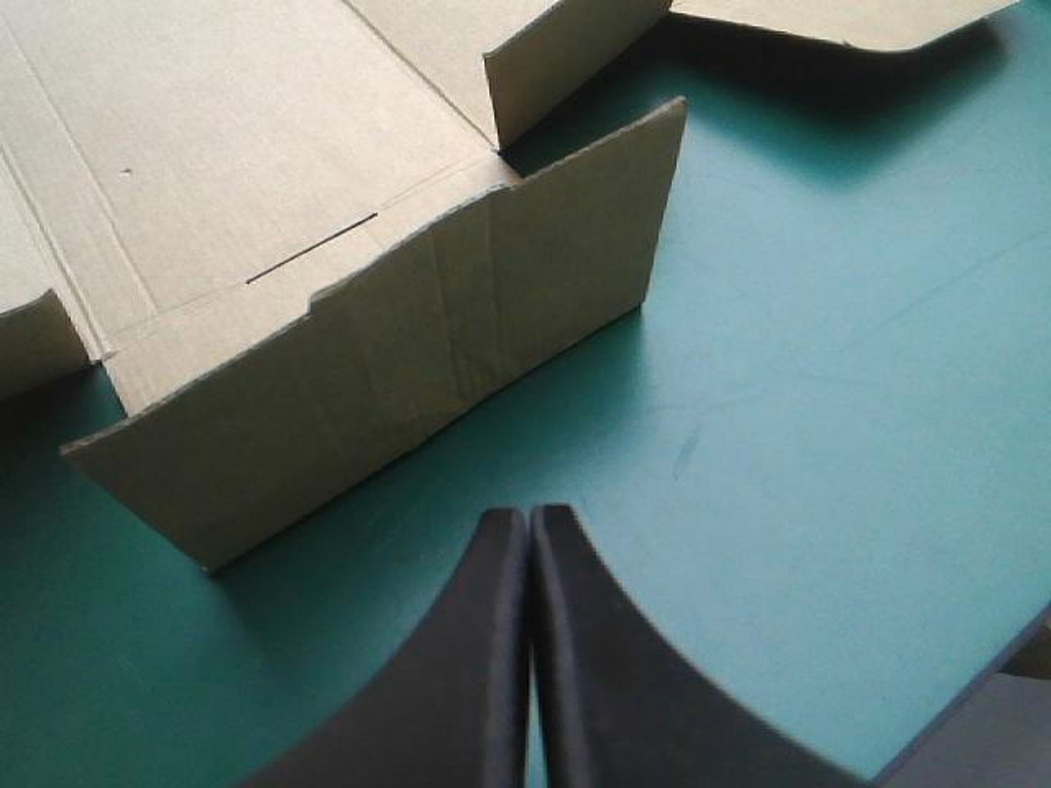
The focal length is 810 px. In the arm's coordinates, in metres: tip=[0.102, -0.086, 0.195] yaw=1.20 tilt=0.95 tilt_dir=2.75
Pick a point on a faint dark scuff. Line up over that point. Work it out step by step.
Faint dark scuff: pixel (685, 450)
Going straight down, the gripper lands at: (515, 726)
Error right in the image ≈ 0.060 m
Error up in the image ≈ 0.085 m
Image right, in the arm's axes = (cos(yaw), sin(yaw)) = (cos(1.20), sin(1.20)) = (0.362, 0.932)
Image up, in the arm's axes = (-sin(yaw), cos(yaw)) = (-0.932, 0.362)
Move = error right · image right + error up · image up = 0.060 · (0.362, 0.932) + 0.085 · (-0.932, 0.362) = (-0.058, 0.087) m
New position = tip + move = (0.102, -0.086) + (-0.058, 0.087) = (0.044, 0.001) m
Distance to move = √((-0.058)² + 0.087²) = 0.105 m
Lined up before the move (within 0.02 m)? 0.105 ≥ 0.02, so no
